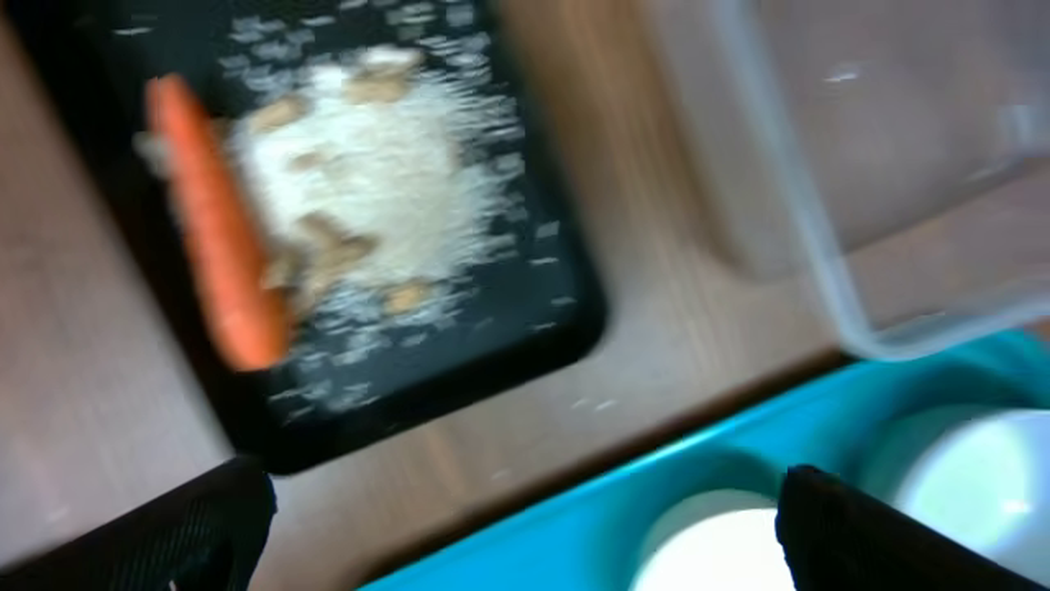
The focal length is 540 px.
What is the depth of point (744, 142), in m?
0.259
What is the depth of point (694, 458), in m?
0.280
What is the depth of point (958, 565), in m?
0.061
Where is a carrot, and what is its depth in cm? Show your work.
Pixel: (215, 247)
Endpoints: (161, 77), (266, 369)
Size in the image = sqrt((266 - 161)^2 + (369 - 77)^2) = 310 px
Physical size ≈ 13.7 cm
Distance = focal length * physical size / size in the image = 540 * 13.7 / 310 = 23.9 cm
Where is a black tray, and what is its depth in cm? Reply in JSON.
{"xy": [542, 329], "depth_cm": 27.0}
